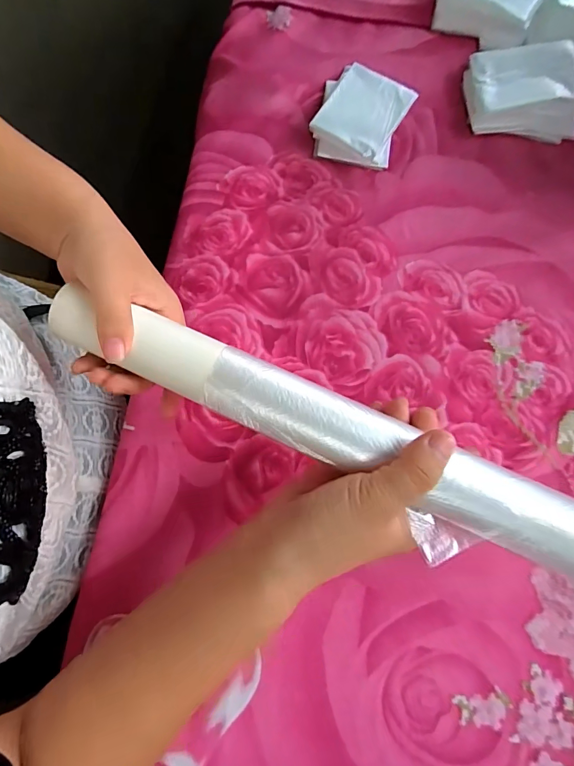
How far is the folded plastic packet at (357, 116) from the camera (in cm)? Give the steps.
Endpoints: (378, 73), (339, 162)
Actual span ≈ 8.7 cm
Span in the image = √((378 - 339)² + (162 - 73)²) = 97 px
Focal length ≈ 390 px
Distance = focal length × actual span / span in the image = 390 × 8.7 / 97 = 35.0 cm
